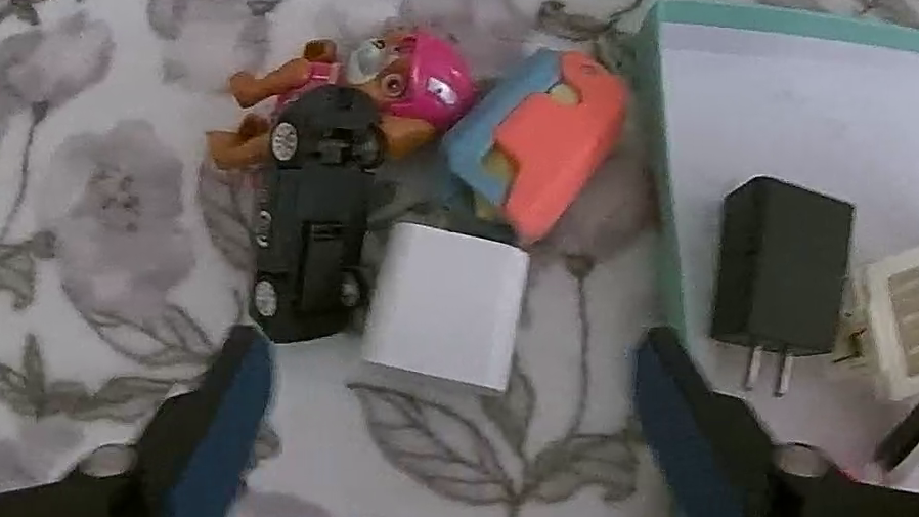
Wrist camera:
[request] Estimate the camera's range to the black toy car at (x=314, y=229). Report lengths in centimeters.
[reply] approx. 17 cm
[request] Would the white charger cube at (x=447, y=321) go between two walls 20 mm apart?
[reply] nope
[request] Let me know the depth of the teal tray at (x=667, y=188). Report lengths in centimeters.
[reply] approx. 18 cm
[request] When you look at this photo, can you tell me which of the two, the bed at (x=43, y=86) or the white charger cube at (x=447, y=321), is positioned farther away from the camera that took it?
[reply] the bed
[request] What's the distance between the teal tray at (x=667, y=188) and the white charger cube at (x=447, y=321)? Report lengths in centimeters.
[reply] approx. 8 cm
